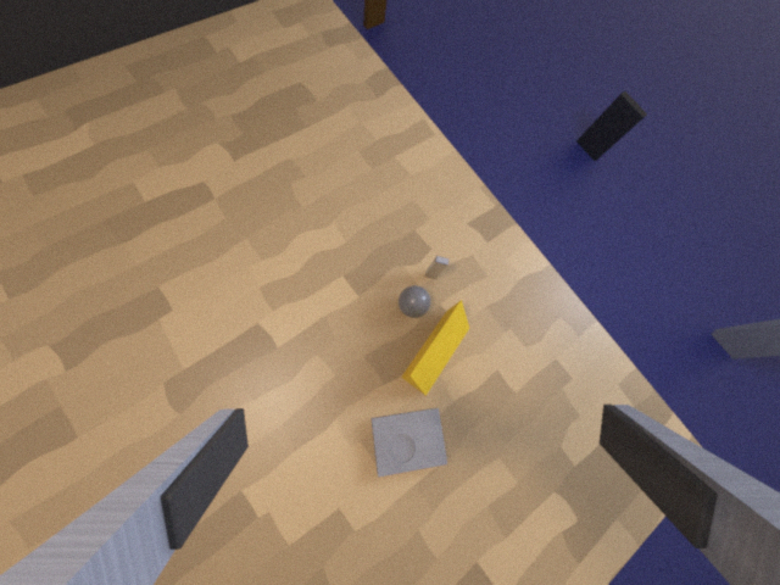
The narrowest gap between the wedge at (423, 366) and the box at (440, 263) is 5 cm.
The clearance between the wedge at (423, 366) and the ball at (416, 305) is 2 cm.
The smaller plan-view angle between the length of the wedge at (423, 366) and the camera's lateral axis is 54 degrees.
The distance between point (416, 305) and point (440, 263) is 6 cm.
